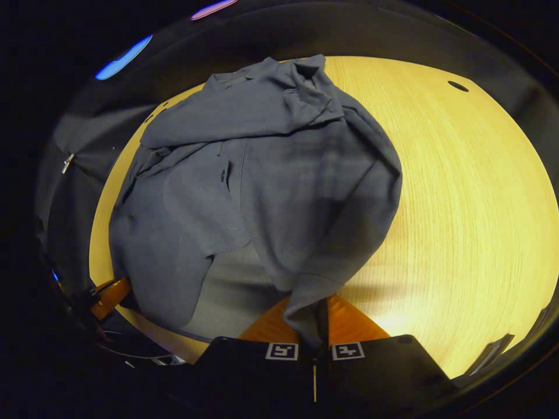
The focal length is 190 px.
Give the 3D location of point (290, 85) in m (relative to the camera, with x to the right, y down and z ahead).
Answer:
(0.007, -0.184, 0.196)

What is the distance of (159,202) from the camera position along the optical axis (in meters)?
0.229

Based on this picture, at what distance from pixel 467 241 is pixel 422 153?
4.83 inches

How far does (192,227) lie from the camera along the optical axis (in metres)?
0.179

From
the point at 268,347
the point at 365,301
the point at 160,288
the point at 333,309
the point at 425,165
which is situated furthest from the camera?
the point at 160,288

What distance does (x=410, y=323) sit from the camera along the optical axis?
3.92 inches

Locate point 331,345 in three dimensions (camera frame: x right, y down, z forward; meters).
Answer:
(0.020, 0.069, 0.060)

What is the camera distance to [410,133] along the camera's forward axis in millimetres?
173

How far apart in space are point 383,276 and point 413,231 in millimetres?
53

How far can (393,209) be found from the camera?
14.0cm

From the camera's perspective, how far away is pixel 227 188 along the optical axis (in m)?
0.183

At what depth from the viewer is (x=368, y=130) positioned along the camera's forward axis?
175 millimetres

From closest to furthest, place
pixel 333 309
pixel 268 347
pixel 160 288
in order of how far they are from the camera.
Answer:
1. pixel 268 347
2. pixel 333 309
3. pixel 160 288

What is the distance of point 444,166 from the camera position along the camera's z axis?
0.470 ft

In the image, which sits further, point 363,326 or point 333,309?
point 333,309

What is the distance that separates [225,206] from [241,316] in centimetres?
11.7

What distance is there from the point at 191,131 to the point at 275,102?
13.7cm

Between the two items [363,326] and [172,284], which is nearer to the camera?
[363,326]

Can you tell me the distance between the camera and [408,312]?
10.5cm

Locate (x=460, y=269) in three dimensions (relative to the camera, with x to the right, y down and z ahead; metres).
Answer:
(0.161, 0.063, 0.100)

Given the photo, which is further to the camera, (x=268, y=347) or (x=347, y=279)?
(x=347, y=279)

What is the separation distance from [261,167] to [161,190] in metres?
0.166

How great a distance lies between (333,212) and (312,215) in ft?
0.058
